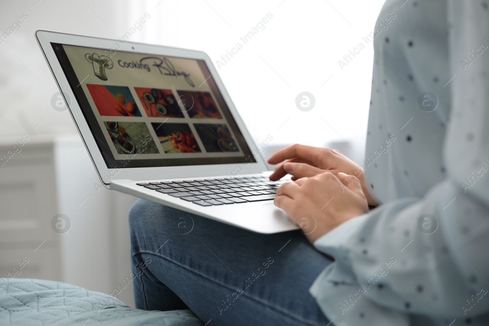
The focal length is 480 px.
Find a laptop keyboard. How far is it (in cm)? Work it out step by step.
Location: (218, 189)
Edge pixels: (136, 184), (286, 181)
Apparent size = sqrt((286 - 136)**2 + (184 - 181)**2) = 150 px
Physical size ~ 18.9 cm
Distance from the camera = focal length * physical size / apparent size = 480 * 18.9 / 150 = 60.5 cm
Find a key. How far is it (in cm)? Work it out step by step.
Location: (259, 197)
Edge pixels: (241, 197), (275, 196)
Apparent size = sqrt((275 - 241)**2 + (197 - 196)**2) = 34 px
Physical size ~ 4.1 cm
Distance from the camera = focal length * physical size / apparent size = 480 * 4.1 / 34 = 57.9 cm
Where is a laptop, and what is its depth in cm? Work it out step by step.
Location: (165, 128)
Edge pixels: (39, 30), (290, 229)
Apparent size = sqrt((290 - 39)**2 + (229 - 30)**2) = 320 px
Physical size ~ 46.8 cm
Distance from the camera = focal length * physical size / apparent size = 480 * 46.8 / 320 = 70.2 cm
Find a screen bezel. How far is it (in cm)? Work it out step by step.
Location: (88, 136)
Edge pixels: (35, 36), (262, 171)
Apparent size = sqrt((262 - 35)**2 + (171 - 36)**2) = 264 px
Physical size ~ 37.9 cm
Distance from the camera = focal length * physical size / apparent size = 480 * 37.9 / 264 = 68.9 cm
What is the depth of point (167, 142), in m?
0.714
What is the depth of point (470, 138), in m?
0.365
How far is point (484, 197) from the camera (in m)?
0.359
